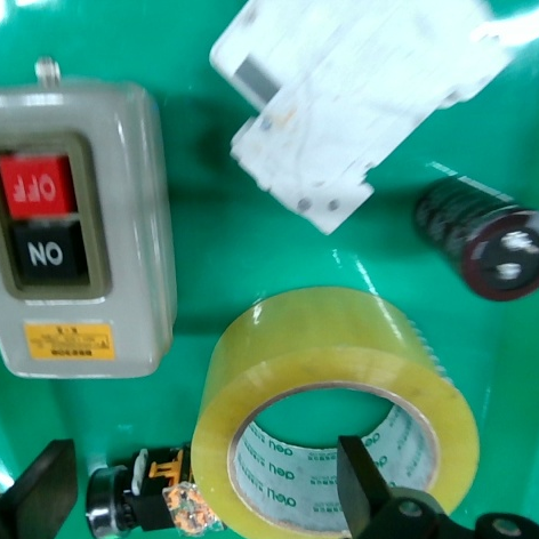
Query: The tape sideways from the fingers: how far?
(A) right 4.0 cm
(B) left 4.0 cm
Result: A
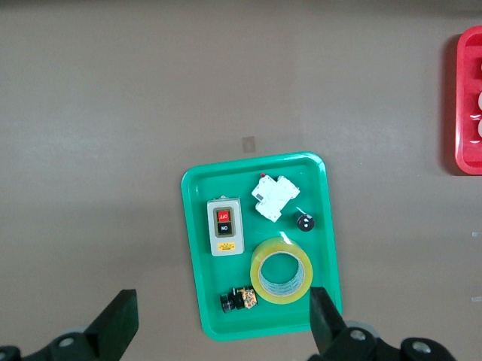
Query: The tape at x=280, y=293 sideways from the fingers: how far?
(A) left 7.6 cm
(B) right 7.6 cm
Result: B
